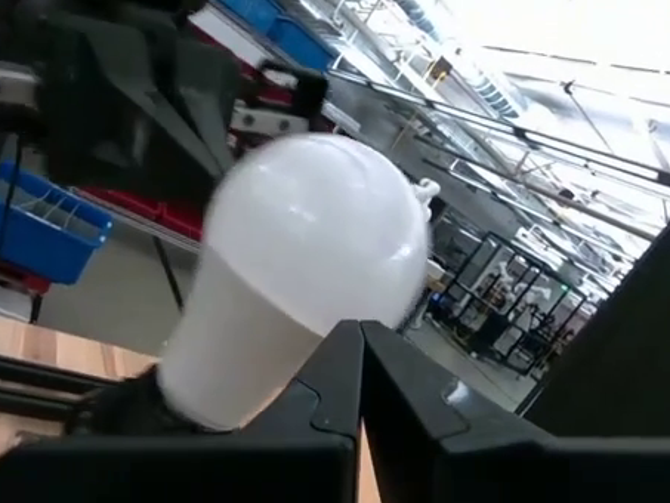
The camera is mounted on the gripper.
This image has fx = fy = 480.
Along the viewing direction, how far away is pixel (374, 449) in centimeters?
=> roughly 8.7 cm
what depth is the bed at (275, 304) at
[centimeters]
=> no bed in view
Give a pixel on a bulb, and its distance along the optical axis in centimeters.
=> (298, 277), 11.8 cm
